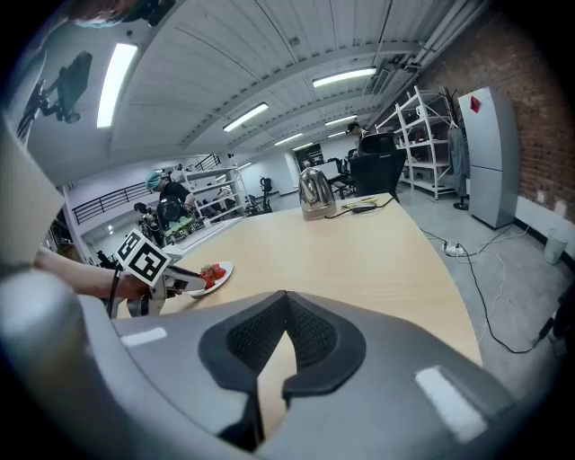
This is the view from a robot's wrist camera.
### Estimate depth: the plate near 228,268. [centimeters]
37.8 centimeters

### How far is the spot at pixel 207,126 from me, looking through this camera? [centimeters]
239.1 centimeters

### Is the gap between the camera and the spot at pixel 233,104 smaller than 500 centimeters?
yep

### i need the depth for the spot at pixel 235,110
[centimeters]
230.8 centimeters

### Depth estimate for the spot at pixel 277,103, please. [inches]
108.4 inches

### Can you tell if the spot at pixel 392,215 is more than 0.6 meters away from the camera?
nope

